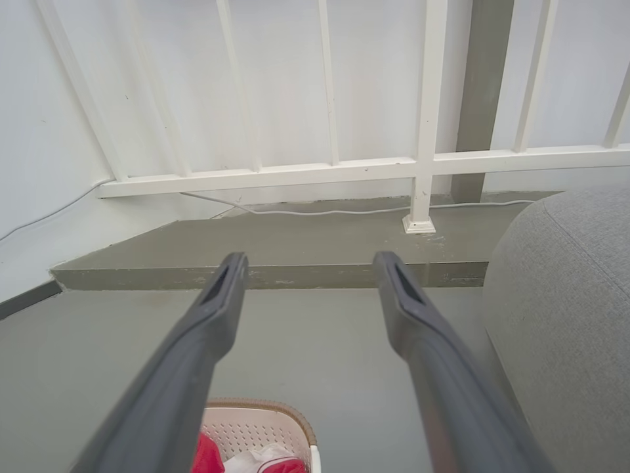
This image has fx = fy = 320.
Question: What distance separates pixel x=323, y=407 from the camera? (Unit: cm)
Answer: 53.3 cm

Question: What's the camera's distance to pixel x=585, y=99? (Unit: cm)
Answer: 80.6 cm

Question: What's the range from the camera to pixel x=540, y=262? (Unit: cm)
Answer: 37.6 cm

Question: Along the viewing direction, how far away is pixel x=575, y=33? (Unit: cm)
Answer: 73.1 cm

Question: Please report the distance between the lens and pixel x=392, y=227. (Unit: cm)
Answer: 83.6 cm

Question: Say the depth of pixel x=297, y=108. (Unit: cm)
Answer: 91.7 cm

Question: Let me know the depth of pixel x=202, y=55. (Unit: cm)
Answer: 84.4 cm

